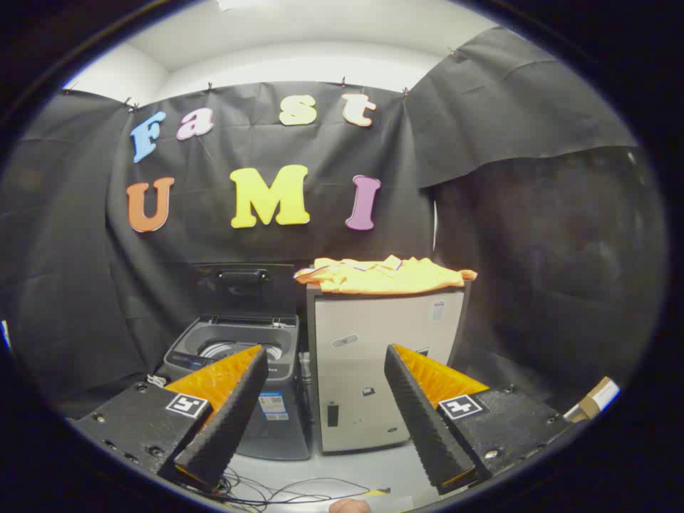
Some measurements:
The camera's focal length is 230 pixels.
depth separation the spot at pixel [387, 330] to the spot at pixel [501, 184] - 6.3 inches
shallower of the spot at pixel [501, 374] and the spot at pixel [328, 122] - the spot at pixel [501, 374]
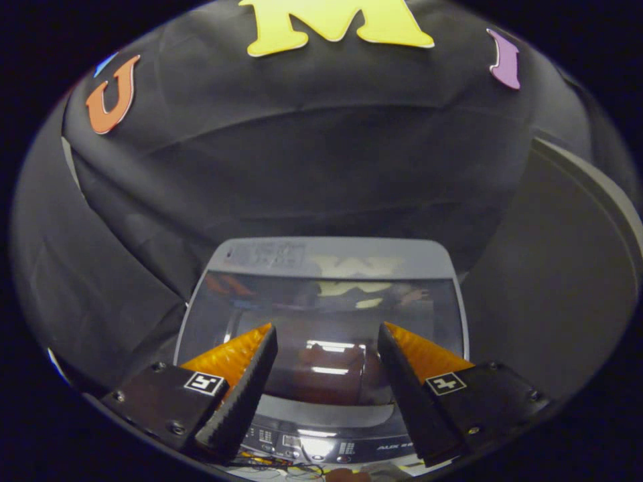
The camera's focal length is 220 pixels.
depth separation the spot at pixel [300, 138] to the spot at pixel [497, 236] - 4.3 inches
shallower of the spot at pixel [419, 208] and the spot at pixel [431, 95] - the spot at pixel [431, 95]
